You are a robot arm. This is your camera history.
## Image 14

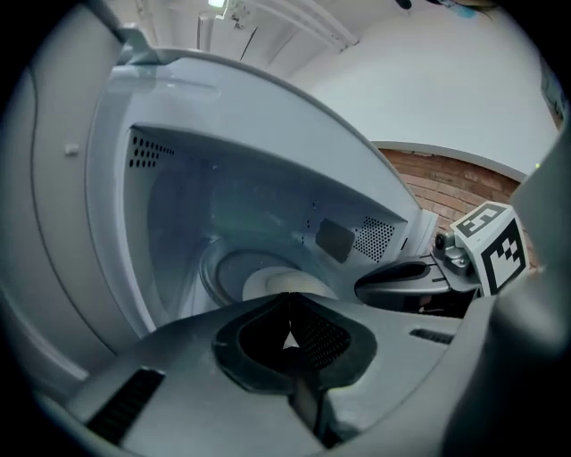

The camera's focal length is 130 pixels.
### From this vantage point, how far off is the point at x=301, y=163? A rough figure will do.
6 centimetres

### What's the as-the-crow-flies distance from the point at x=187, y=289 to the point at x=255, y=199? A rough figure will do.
24 centimetres

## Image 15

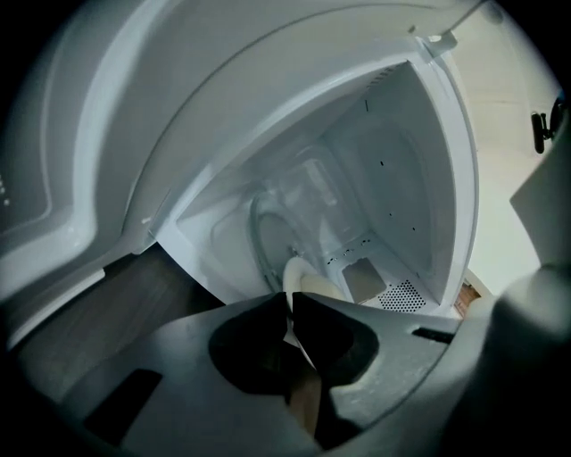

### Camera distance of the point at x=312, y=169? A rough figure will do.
30 centimetres

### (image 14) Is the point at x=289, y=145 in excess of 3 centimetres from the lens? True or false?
true

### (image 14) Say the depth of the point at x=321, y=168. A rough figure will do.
6 centimetres

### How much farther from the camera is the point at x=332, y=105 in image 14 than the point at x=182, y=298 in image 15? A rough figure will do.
86 centimetres

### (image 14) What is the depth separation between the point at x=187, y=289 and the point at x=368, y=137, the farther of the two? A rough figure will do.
55 centimetres

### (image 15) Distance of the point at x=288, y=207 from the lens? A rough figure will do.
34 centimetres

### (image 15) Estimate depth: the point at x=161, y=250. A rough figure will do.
9 centimetres

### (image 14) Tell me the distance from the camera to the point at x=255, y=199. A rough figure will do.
33 centimetres

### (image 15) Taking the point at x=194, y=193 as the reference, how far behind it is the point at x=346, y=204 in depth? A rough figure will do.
27 centimetres

